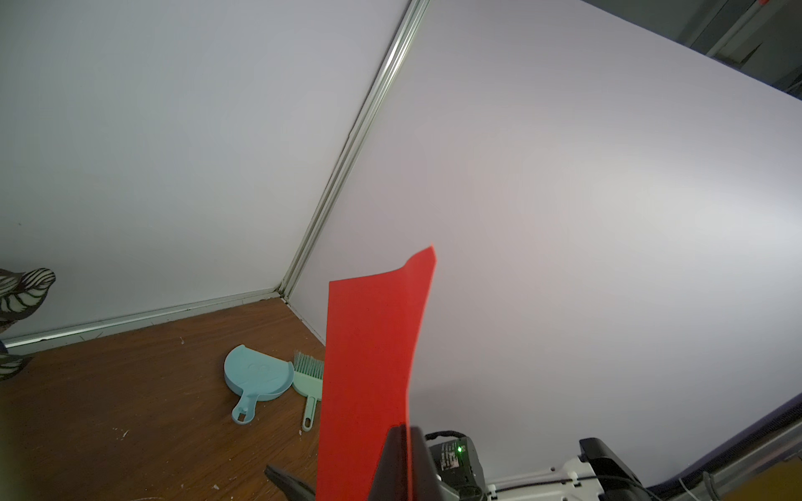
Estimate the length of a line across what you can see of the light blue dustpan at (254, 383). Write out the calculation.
Actual span ≈ 13.1 cm
Opposite edges: (229, 354), (269, 400)
Span in pixels = √((269 - 229)² + (400 - 354)²) = 61 px
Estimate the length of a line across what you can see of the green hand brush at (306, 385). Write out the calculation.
Actual span ≈ 17.3 cm
Opposite edges: (304, 430), (309, 356)
Span in pixels = √((309 - 304)² + (430 - 356)²) = 74 px
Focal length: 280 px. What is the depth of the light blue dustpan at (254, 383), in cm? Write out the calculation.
Depth = focal length × actual span / span in pixels = 280 × 13.1 / 61 = 60.1 cm
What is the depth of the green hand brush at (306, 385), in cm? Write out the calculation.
Depth = focal length × actual span / span in pixels = 280 × 17.3 / 74 = 65.5 cm
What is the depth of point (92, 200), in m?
0.419
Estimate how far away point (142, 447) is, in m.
0.432
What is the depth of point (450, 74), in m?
0.636
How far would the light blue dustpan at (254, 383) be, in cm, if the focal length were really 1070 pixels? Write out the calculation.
Depth = focal length × actual span / span in pixels = 1070 × 13.1 / 61 = 229.8 cm
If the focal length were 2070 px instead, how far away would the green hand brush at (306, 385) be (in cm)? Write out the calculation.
Depth = focal length × actual span / span in pixels = 2070 × 17.3 / 74 = 483.9 cm
